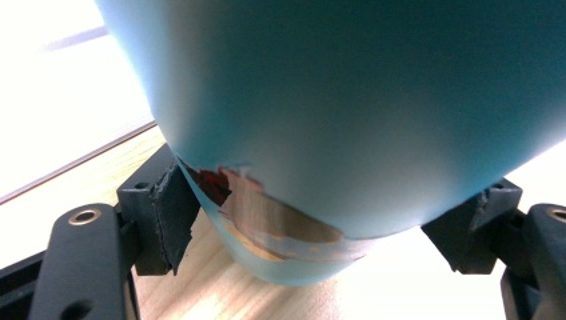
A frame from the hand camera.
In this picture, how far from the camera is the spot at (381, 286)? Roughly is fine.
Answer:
13 cm
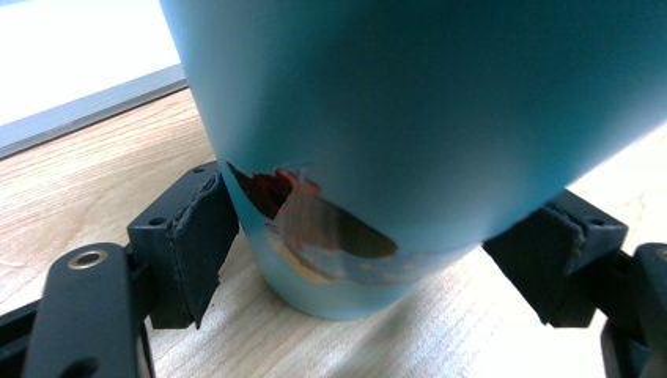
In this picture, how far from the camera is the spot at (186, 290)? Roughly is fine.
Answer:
7 cm
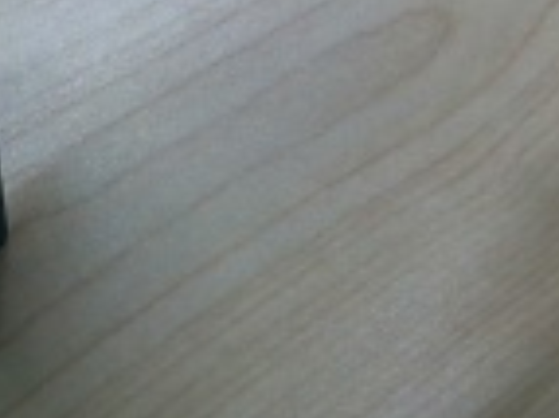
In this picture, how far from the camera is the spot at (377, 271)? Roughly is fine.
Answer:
11 cm
